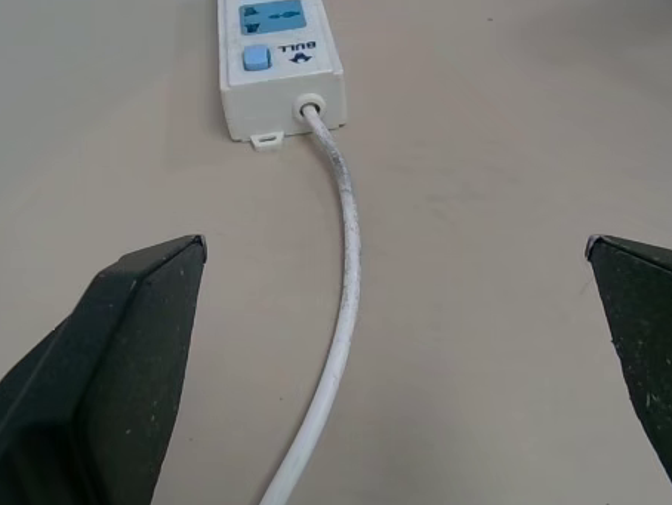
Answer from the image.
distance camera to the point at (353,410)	191 mm
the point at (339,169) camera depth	259 mm
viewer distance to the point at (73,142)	296 mm
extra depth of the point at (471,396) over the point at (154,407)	112 mm
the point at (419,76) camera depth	308 mm
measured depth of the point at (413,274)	227 mm
